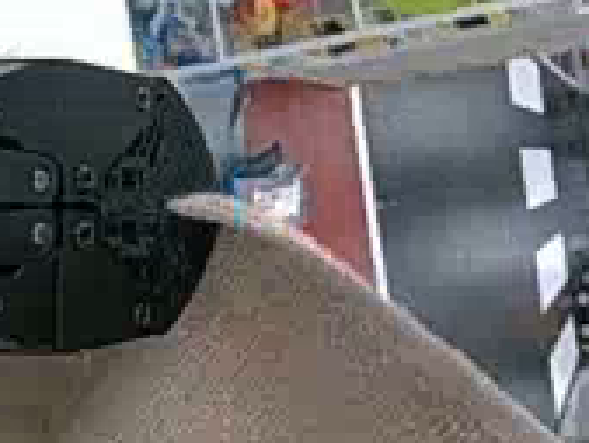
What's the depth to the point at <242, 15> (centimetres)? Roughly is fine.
About 148 centimetres from the camera.
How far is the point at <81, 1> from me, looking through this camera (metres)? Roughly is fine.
Looks like 0.48 metres.
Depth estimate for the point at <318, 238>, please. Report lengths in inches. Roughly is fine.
I'd say 103 inches.
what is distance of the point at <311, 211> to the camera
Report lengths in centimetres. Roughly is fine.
Roughly 260 centimetres.
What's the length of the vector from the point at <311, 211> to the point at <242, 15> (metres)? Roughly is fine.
Looks like 1.18 metres.
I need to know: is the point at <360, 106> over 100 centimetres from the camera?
Yep
